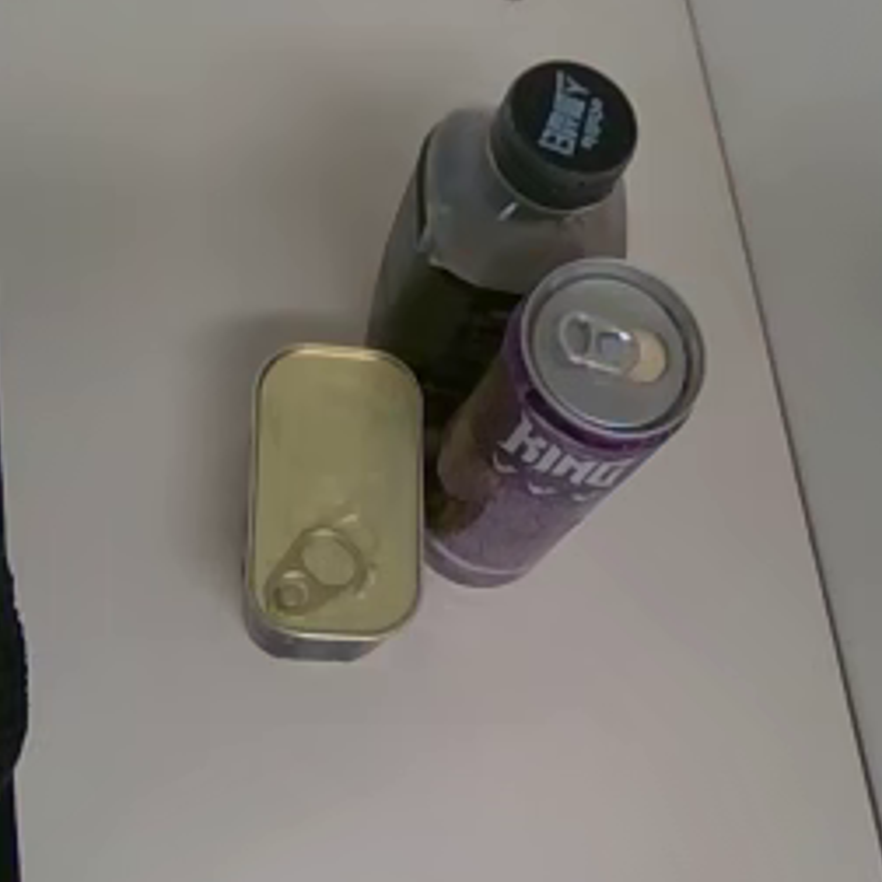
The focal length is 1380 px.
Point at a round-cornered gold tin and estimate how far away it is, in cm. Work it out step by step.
Position in the image: (334, 491)
Opposite edges: (326, 654), (344, 347)
Size in the image = √((344 − 326)² + (654 − 347)²) = 308 px
Actual size ≈ 10.4 cm
Distance = focal length × actual size / size in the image = 1380 × 10.4 / 308 = 46.6 cm
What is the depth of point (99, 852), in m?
0.434
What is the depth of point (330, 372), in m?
0.464
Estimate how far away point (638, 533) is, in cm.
53.5
